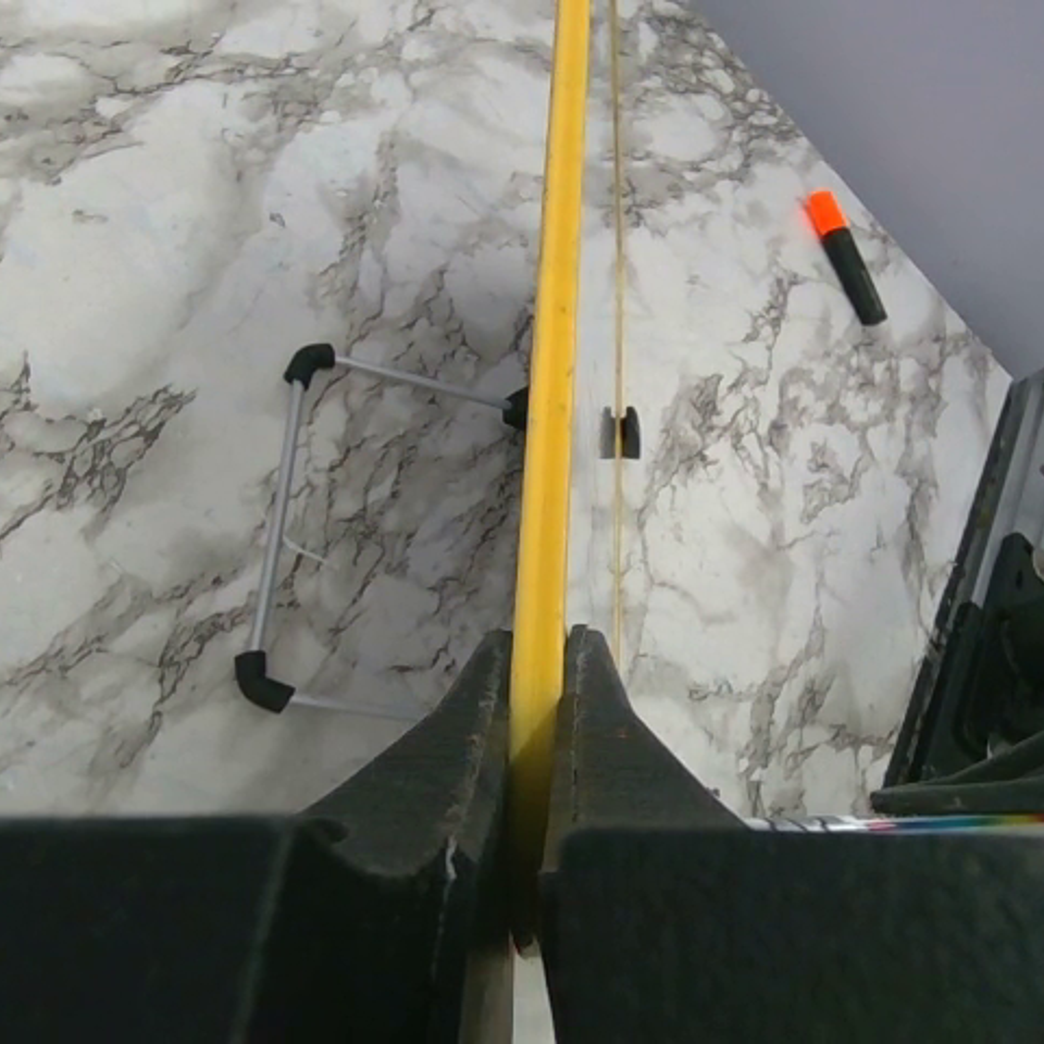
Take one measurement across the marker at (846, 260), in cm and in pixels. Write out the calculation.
Actual size ≈ 10.8 cm
Edges: (815, 192), (875, 322)
Size in the image = √((875 − 815)² + (322 − 192)²) = 143 px
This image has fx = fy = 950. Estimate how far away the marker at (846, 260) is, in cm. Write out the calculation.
Distance = focal length × actual size / size in the image = 950 × 10.8 / 143 = 71.7 cm
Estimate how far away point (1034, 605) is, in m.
0.60
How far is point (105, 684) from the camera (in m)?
0.31
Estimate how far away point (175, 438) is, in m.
0.36
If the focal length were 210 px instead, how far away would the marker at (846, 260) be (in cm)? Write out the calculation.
Distance = focal length × actual size / size in the image = 210 × 10.8 / 143 = 15.9 cm
